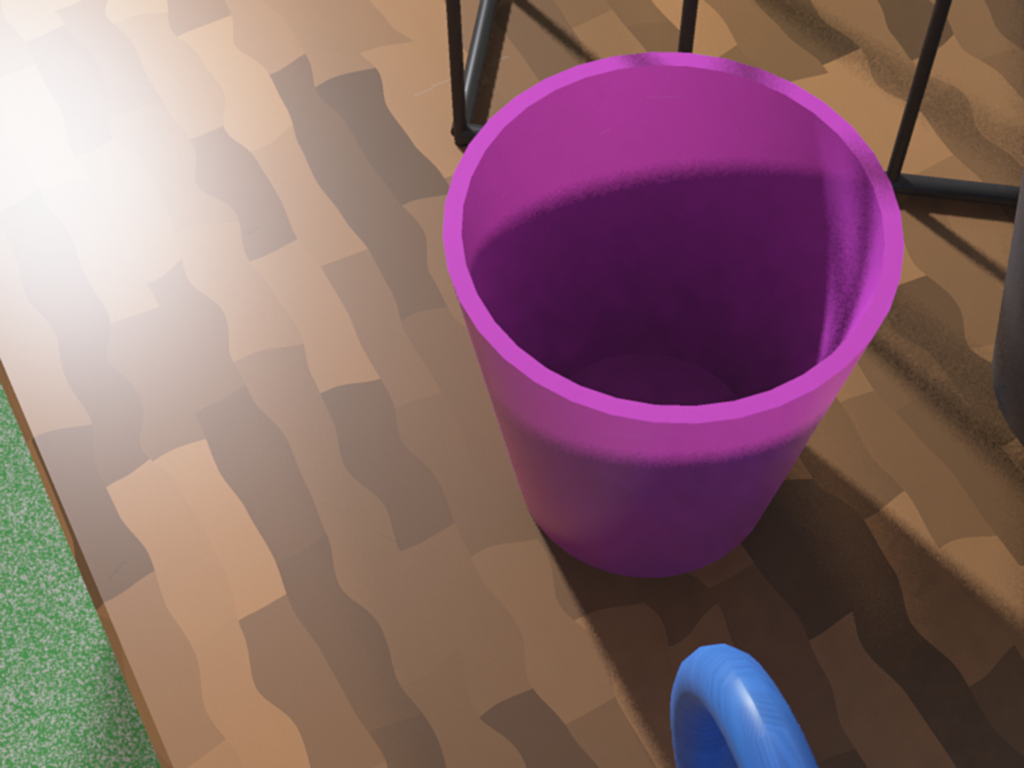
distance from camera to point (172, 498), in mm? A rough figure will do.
approximately 333 mm

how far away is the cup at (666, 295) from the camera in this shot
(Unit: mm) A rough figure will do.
approximately 330 mm

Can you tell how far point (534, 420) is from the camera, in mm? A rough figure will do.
approximately 270 mm

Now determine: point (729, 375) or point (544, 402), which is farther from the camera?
point (729, 375)

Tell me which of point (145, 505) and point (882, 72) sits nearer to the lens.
point (145, 505)

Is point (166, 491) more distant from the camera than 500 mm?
no

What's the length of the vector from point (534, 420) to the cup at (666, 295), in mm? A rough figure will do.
approximately 70 mm

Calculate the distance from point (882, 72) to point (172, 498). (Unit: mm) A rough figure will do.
approximately 188 mm

